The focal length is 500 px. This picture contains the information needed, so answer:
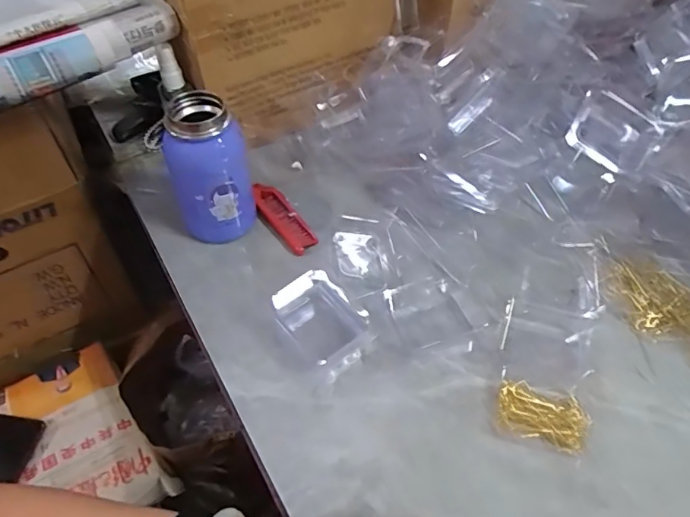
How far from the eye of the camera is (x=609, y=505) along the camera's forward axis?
1.211 feet

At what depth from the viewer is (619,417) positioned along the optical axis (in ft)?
1.349

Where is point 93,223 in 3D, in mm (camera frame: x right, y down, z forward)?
(-329, -45, 656)

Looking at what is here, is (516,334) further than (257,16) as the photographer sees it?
No

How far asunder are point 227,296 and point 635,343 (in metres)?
0.383

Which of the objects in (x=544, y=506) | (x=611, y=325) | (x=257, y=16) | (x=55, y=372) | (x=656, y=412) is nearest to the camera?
(x=544, y=506)

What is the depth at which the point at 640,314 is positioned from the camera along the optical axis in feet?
1.539

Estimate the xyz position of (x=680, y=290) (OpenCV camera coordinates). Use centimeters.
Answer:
(32.6, 3.1, 48.8)

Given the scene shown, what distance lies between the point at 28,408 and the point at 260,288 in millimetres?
450

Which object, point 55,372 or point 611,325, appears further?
point 55,372

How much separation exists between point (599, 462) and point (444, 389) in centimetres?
12.8

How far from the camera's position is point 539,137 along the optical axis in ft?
1.755

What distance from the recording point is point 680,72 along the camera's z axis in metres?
0.559

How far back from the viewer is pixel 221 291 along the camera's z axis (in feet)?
1.631

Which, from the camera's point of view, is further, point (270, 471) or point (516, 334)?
point (516, 334)

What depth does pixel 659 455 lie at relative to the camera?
0.394m

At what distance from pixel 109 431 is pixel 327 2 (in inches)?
24.08

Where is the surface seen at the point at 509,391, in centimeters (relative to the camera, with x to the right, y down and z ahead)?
(13.5, 10.9, 41.2)

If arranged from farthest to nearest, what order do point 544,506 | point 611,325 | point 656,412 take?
point 611,325
point 656,412
point 544,506

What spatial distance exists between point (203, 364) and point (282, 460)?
1.464 ft

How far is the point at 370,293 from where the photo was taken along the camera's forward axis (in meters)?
0.479

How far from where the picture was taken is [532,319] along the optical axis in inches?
18.54

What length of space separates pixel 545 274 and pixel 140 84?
1.811 feet
